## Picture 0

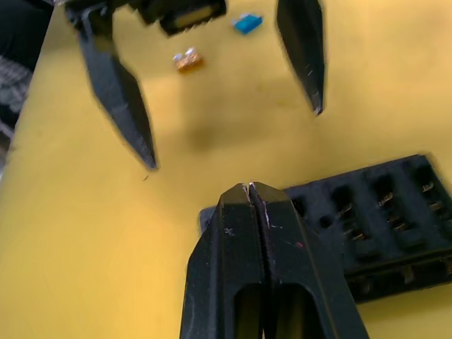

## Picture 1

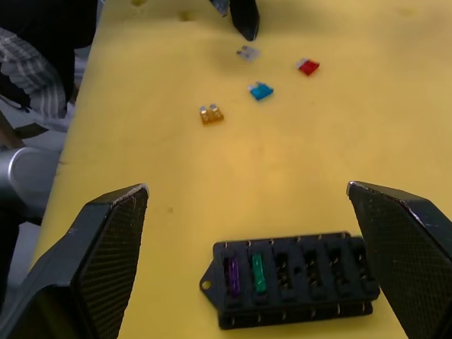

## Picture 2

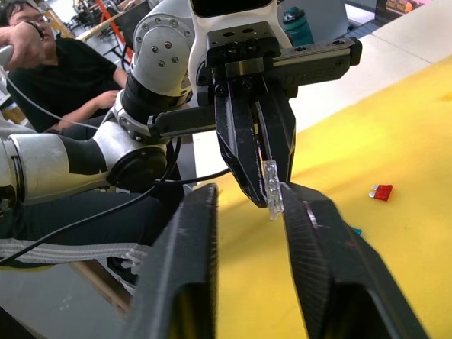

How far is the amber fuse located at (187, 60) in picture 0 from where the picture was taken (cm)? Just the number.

20.1

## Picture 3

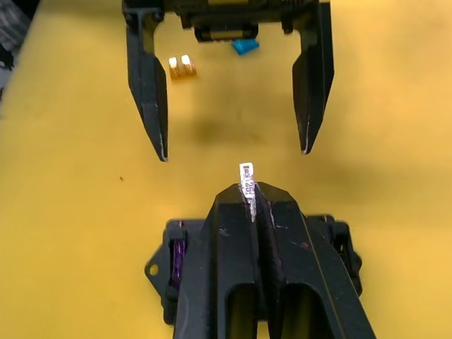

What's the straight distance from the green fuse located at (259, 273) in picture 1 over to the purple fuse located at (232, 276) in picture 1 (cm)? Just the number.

1.5

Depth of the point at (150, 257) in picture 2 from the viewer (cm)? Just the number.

6.3

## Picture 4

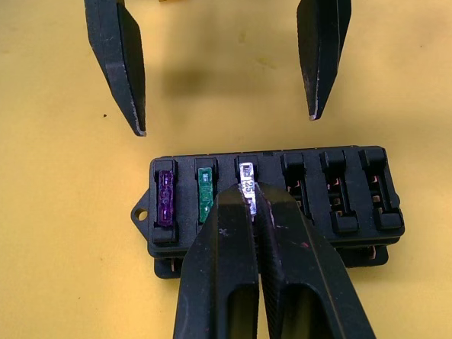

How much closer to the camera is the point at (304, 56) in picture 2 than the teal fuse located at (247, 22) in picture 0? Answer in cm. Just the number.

5.8

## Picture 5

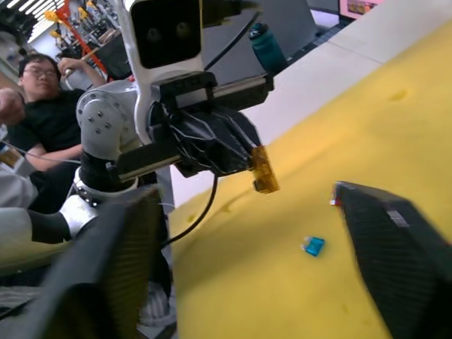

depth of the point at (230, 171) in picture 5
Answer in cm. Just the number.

13.8

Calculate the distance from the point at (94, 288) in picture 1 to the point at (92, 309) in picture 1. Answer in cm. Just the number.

0.4

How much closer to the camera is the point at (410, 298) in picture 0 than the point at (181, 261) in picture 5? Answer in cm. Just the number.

26.6

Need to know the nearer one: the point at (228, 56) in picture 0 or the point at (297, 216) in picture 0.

point at (297, 216) in picture 0

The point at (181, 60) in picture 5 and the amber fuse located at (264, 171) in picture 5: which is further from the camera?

point at (181, 60) in picture 5

